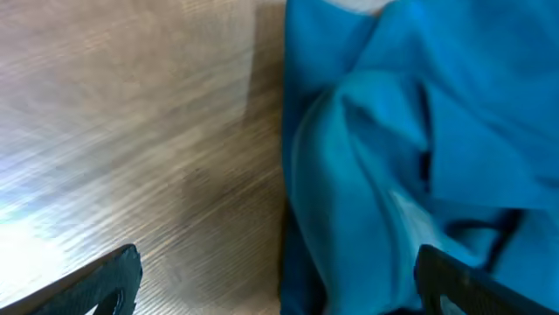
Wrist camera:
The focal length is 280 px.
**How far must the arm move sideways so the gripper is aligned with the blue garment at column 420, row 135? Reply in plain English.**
Looks like 10.4 centimeters to the right.

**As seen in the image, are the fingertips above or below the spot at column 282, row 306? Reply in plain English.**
The fingertips appear above the spot at column 282, row 306 in the image.

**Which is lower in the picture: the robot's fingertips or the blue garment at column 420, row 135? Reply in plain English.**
In the picture, the robot's fingertips appear lower than the blue garment at column 420, row 135.

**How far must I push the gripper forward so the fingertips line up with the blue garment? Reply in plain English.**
Still 12.5 centimeters.

